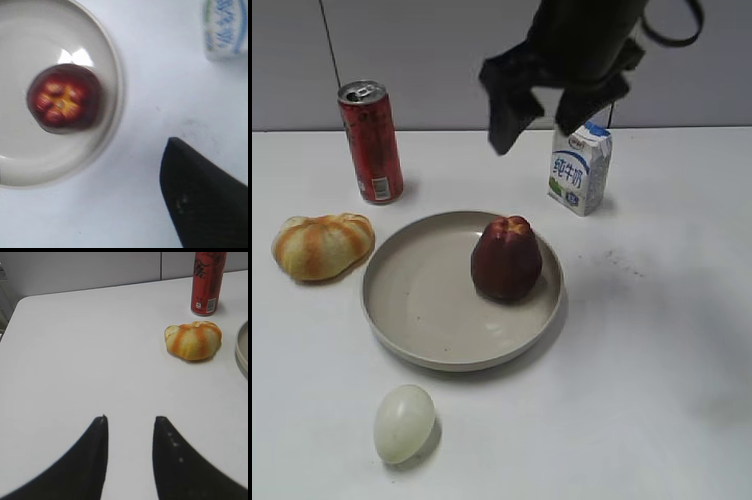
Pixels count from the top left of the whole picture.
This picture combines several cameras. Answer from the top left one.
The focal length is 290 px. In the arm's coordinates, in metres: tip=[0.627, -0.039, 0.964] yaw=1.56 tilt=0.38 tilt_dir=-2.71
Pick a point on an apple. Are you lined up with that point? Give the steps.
Apple: pixel (63, 97)
Going straight down, the gripper lands at: (106, 115)
Error right in the picture ≈ -0.036 m
Error up in the picture ≈ 0.019 m
Picture right, in the arm's axes = (cos(yaw), sin(yaw)) = (cos(1.56), sin(1.56)) = (0.011, 1.000)
Picture up, in the arm's axes = (-sin(yaw), cos(yaw)) = (-1.000, 0.011)
Move = error right * picture right + error up * picture up = -0.036 * (0.011, 1.000) + 0.019 * (-1.000, 0.011) = (-0.019, -0.036) m
Goal = tip + move = (0.627, -0.039) + (-0.019, -0.036) = (0.608, -0.075) m
Length of the move = sqrt((-0.019)^2 + (-0.036)^2) = 0.041 m
Lined up (within 0.02 m)? 0.041 >= 0.02, so no
